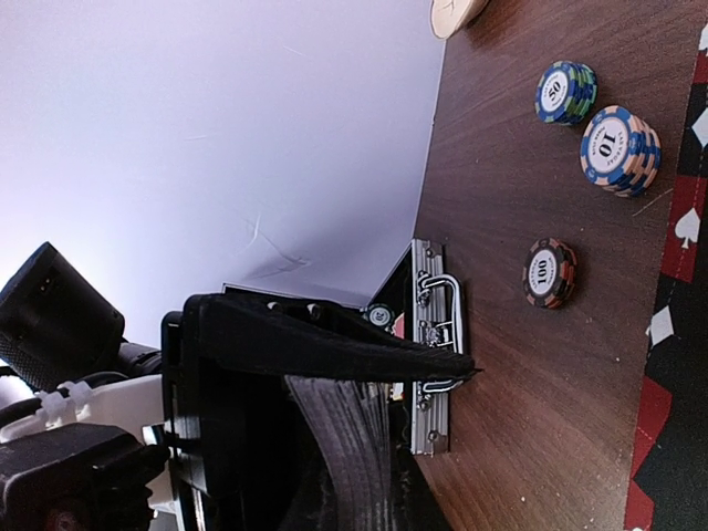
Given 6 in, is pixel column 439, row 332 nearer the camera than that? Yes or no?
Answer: no
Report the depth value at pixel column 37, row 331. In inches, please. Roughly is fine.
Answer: 5 in
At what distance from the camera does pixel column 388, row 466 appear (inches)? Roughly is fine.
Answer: 3 in
